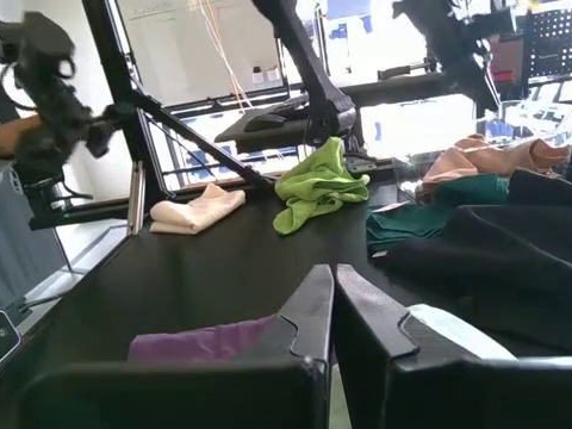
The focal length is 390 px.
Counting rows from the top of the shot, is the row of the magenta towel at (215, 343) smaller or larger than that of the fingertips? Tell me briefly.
The row number is larger for the magenta towel at (215, 343).
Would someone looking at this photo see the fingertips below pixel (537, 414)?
No.
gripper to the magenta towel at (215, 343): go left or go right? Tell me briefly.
Relative to the gripper, the magenta towel at (215, 343) is on the left.
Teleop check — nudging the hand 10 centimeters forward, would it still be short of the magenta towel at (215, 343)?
yes
